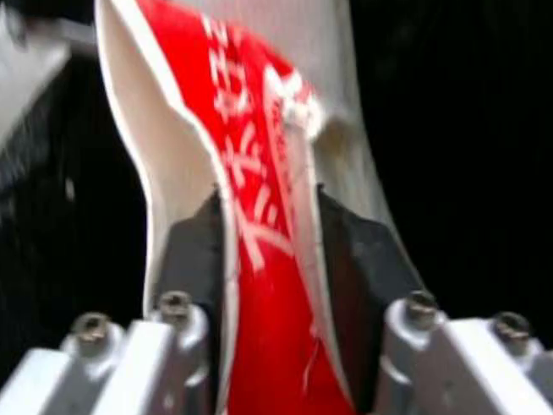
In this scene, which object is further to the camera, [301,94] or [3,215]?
[3,215]

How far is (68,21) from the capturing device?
15.5 cm

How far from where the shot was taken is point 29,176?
0.567 feet

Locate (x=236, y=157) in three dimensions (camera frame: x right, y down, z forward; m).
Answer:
(-0.011, -0.010, 0.114)

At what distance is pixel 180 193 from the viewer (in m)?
0.118

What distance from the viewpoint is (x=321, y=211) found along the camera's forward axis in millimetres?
113

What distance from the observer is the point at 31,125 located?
17.6 cm

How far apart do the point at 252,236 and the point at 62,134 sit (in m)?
0.123

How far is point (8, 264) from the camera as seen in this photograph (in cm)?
16.7

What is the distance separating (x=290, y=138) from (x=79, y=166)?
0.394 feet

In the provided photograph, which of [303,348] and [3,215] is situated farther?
[3,215]

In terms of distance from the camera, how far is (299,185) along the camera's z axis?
0.117m

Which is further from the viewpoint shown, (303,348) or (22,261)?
(22,261)

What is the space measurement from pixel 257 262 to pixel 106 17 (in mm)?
68

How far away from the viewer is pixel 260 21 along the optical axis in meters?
0.155

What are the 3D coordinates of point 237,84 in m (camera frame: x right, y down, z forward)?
(-0.012, -0.027, 0.120)

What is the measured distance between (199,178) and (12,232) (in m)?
0.107

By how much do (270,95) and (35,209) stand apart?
0.122 metres

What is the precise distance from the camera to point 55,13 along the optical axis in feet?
0.498

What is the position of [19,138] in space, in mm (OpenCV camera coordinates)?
(-115, -23, 173)
